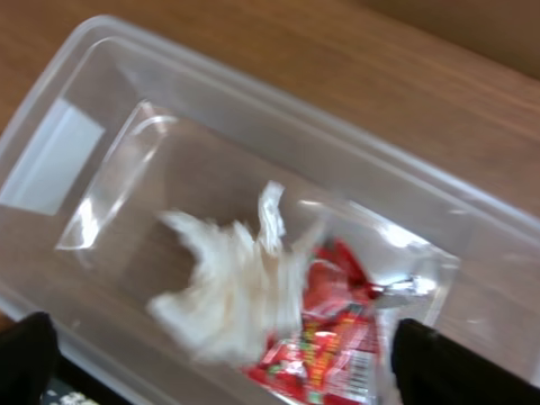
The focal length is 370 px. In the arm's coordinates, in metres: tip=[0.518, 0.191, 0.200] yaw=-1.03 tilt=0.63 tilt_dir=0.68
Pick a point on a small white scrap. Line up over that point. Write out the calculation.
Small white scrap: pixel (237, 305)
Going straight down, the gripper lands at: (246, 291)
Error right in the picture ≈ -0.006 m
Error up in the picture ≈ -0.009 m
Picture right, in the arm's axes = (cos(yaw), sin(yaw)) = (cos(-1.03), sin(-1.03)) = (0.515, -0.857)
Picture up, in the arm's axes = (-sin(yaw), cos(yaw)) = (0.857, 0.515)
Move = error right * picture right + error up * picture up = -0.006 * (0.515, -0.857) + (-0.009) * (0.857, 0.515) = (-0.011, 0.001) m
New position = tip + move = (0.518, 0.191) + (-0.011, 0.001) = (0.507, 0.192) m
Length of the move = sqrt((-0.011)^2 + 0.001^2) = 0.011 m
Already lined up (within 0.02 m)? 0.011 < 0.02, so yes
